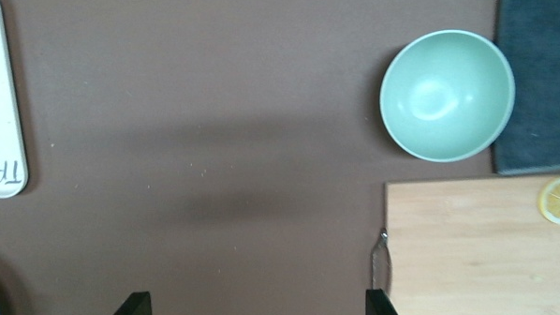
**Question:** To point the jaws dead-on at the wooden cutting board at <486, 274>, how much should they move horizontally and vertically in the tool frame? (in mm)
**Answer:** 263 to the right; 108 down

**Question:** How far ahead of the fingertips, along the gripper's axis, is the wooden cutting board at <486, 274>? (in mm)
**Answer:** 267

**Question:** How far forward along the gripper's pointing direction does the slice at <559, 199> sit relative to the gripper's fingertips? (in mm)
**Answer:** 252

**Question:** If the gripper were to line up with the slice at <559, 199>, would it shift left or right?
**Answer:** right

